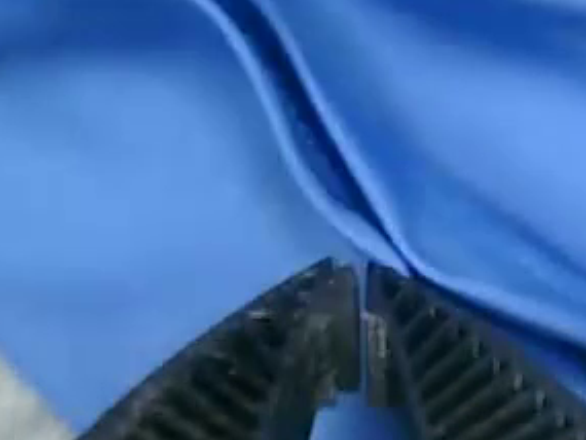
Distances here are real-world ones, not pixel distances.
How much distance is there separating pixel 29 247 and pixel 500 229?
2.76 inches

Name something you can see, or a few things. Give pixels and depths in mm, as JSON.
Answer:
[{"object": "blue shirt", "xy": [488, 54], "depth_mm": 134}]

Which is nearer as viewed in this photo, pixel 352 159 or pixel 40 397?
pixel 352 159

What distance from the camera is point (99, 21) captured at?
0.13 metres

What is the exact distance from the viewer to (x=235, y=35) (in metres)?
0.13

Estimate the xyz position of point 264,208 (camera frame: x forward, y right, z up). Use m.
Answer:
(0.143, -0.004, 0.002)

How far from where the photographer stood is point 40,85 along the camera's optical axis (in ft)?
0.45

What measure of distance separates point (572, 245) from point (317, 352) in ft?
0.14

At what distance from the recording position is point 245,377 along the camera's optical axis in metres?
0.11

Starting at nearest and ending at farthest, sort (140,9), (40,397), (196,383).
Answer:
(196,383) < (140,9) < (40,397)

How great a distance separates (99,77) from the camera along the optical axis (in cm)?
13.8

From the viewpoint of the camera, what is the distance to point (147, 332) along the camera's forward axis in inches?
5.85

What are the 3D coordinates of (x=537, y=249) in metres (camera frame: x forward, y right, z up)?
(0.140, 0.037, -0.005)

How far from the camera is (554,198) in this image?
0.14 meters

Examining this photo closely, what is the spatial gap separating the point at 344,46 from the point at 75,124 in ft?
0.13

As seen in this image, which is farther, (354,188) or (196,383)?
(354,188)

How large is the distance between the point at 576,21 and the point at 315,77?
0.04m

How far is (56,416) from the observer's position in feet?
0.52
